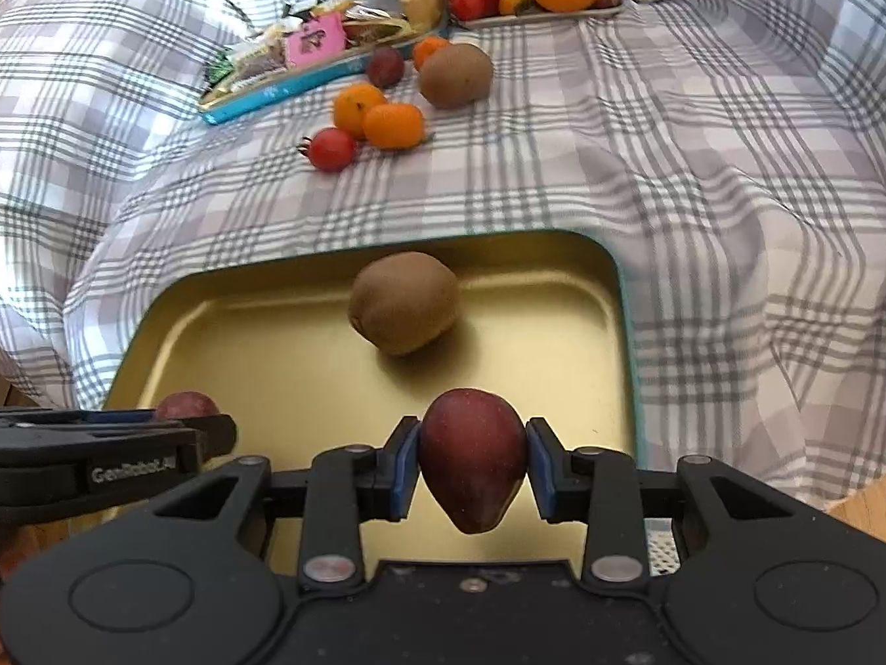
the brown kiwi-like fruit at <403, 300>_width (cm)	5.7
the small tray at <265, 338> or the brownish fruit at <472, 451> farther away	small tray
